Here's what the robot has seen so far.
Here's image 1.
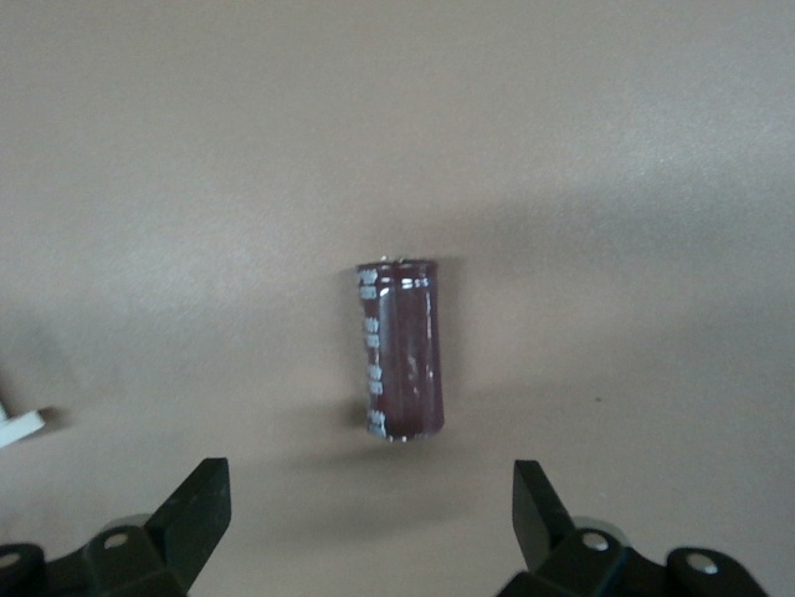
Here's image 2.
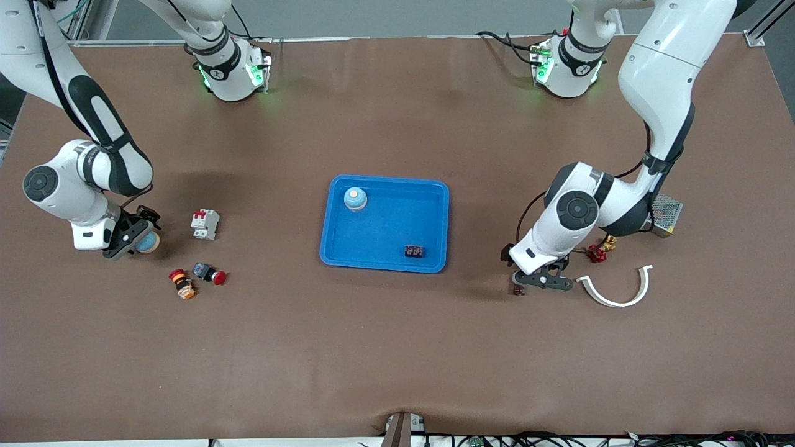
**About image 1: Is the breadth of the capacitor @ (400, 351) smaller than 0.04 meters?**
Yes

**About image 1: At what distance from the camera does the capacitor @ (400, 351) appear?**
0.162 meters

